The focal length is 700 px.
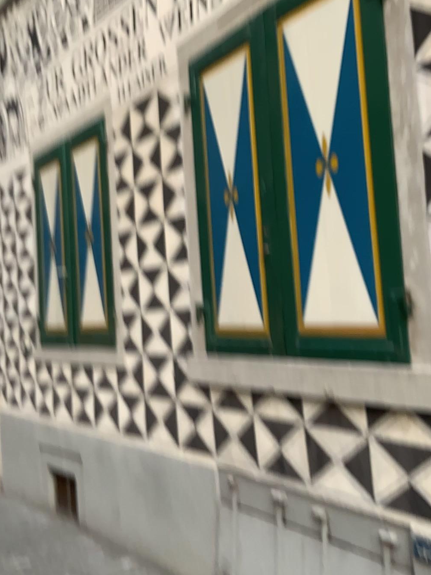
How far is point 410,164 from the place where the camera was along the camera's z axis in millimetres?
2407

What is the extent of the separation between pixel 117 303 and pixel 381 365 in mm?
2389

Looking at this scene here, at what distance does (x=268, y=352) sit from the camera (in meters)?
3.23

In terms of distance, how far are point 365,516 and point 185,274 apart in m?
1.69

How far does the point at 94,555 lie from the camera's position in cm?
459

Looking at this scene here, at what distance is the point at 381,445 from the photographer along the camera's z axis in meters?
2.63

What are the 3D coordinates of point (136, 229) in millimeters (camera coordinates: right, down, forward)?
(-484, -358, 4294)

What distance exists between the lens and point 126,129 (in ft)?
14.6

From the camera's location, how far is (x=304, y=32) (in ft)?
9.40

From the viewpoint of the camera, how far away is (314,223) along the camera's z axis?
2877 millimetres

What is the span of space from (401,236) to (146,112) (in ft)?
7.26

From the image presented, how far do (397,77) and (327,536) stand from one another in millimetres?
1870

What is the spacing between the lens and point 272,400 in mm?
3252

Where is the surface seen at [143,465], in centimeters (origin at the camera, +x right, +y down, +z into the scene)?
(-45, 110, 443)

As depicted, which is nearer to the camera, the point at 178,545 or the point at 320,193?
the point at 320,193

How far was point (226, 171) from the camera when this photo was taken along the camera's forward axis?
3467mm

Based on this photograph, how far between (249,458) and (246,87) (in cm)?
180

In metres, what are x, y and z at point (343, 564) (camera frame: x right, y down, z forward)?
(0.52, 1.12, 2.87)

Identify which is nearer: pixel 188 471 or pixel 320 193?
pixel 320 193

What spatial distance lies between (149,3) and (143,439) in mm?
2667

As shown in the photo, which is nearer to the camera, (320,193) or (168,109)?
(320,193)
